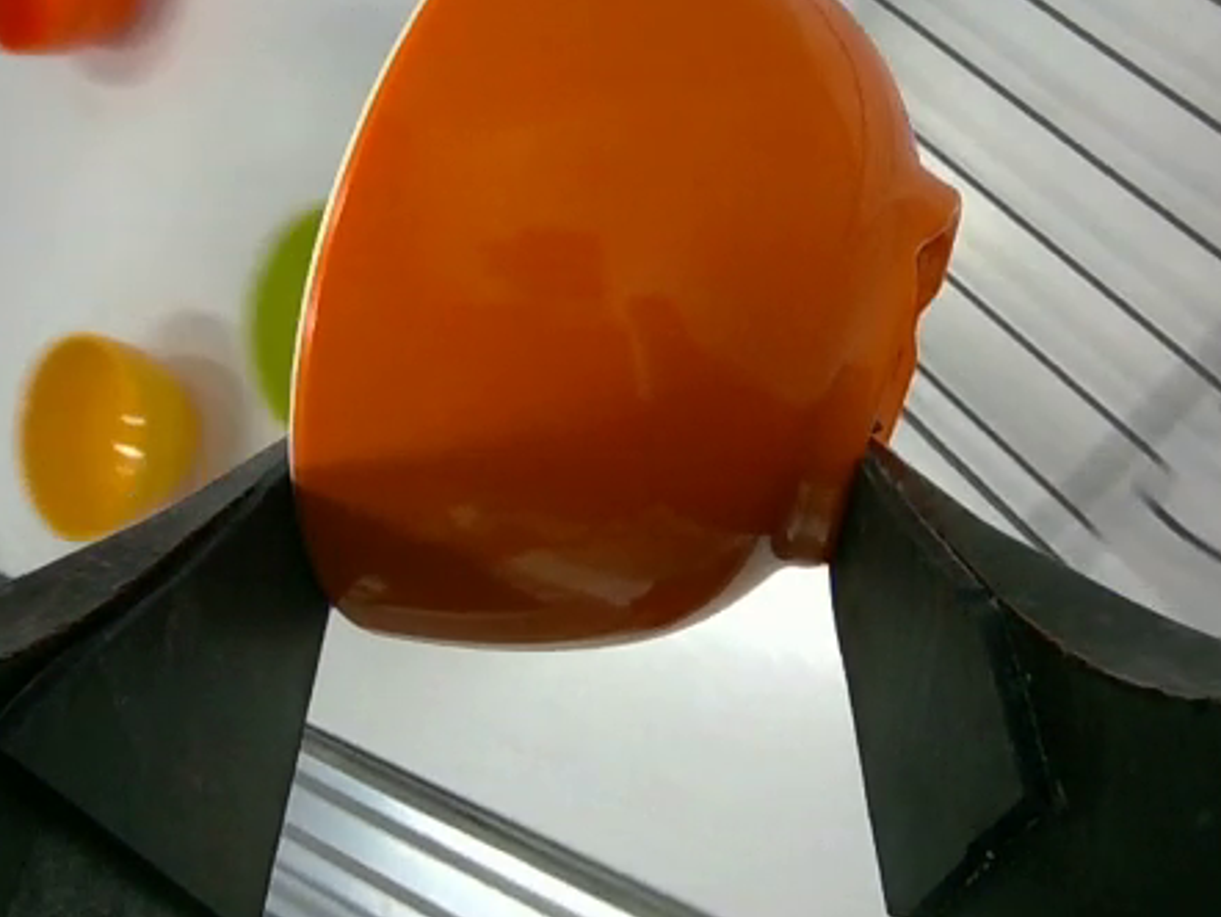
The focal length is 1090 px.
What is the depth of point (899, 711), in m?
0.11
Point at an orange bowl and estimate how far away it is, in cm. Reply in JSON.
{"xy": [639, 230], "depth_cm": 11.2}
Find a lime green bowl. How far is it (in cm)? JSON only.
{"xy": [277, 294], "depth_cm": 51.4}
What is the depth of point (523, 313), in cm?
11.0
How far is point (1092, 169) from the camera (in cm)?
37.5
